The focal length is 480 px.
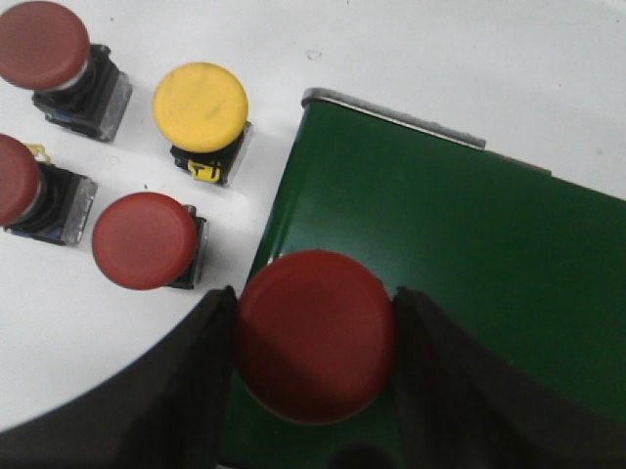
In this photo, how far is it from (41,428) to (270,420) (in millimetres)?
131

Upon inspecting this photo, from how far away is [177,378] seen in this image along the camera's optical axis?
80 millimetres

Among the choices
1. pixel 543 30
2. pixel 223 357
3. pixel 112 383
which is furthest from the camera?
pixel 543 30

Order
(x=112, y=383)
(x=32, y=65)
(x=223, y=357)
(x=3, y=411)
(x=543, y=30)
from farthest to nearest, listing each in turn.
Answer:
1. (x=543, y=30)
2. (x=3, y=411)
3. (x=32, y=65)
4. (x=223, y=357)
5. (x=112, y=383)

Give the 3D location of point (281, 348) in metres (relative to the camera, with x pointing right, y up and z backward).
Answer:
(-0.008, -0.033, -0.116)

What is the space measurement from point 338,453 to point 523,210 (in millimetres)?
125

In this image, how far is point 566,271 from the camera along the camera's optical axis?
0.205m

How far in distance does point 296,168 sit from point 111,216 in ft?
0.245

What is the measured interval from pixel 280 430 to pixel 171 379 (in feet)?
0.389

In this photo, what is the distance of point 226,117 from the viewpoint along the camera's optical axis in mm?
194

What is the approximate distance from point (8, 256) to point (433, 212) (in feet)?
0.696

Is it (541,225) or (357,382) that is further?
(541,225)

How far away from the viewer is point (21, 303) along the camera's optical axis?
9.61 inches

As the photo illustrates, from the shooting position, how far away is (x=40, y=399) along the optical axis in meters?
0.239

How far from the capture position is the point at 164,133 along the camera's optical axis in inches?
7.60

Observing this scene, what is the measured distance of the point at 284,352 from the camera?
116 mm

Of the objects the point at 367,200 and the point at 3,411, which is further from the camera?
the point at 3,411

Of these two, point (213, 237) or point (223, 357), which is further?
point (213, 237)

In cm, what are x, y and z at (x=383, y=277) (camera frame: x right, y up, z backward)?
(2.9, -2.7, -19.7)

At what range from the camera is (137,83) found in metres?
0.268

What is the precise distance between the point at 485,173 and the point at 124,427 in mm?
181

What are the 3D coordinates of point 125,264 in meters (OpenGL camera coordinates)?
(-0.070, -0.019, -0.180)

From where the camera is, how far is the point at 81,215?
0.245 meters
